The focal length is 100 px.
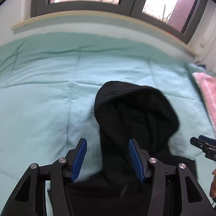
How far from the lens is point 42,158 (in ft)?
0.603

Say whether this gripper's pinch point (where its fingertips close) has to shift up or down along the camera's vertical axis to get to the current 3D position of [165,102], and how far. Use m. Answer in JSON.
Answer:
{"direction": "up", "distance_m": 0.058}

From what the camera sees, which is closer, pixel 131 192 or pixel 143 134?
pixel 131 192

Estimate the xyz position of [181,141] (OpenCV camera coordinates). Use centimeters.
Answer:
(26.7, 11.6, 29.3)

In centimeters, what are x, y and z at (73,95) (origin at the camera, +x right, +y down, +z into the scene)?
(-10.2, -3.8, 28.9)

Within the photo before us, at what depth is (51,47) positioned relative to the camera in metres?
0.346

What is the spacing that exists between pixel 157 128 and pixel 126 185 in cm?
18.0

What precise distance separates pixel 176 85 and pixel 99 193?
55.9 centimetres

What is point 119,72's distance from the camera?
38.4 centimetres

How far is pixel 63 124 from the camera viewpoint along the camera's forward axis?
241mm

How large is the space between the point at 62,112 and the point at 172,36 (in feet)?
2.331

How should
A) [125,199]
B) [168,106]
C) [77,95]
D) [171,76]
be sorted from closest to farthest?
[125,199]
[168,106]
[77,95]
[171,76]

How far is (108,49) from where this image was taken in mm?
422

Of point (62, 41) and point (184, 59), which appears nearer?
point (62, 41)

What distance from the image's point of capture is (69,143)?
0.726 ft

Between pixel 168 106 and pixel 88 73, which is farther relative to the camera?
pixel 88 73

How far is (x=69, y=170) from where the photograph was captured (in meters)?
0.065

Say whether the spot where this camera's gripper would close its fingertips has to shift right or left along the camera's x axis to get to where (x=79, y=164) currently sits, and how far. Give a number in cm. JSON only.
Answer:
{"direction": "left", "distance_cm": 2.7}

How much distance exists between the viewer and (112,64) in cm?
39.7

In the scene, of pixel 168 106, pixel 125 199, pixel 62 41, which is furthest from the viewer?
pixel 62 41

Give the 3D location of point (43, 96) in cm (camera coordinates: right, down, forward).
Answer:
(-19.1, -3.6, 26.2)

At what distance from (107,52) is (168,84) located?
325mm

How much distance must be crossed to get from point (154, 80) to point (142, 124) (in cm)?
24.9

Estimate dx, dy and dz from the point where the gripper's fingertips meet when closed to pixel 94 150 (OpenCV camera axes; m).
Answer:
(-0.032, 0.058, 0.098)

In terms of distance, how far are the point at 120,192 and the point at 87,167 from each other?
0.318ft

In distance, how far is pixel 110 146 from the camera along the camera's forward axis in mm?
223

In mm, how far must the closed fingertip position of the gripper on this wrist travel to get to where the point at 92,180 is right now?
123
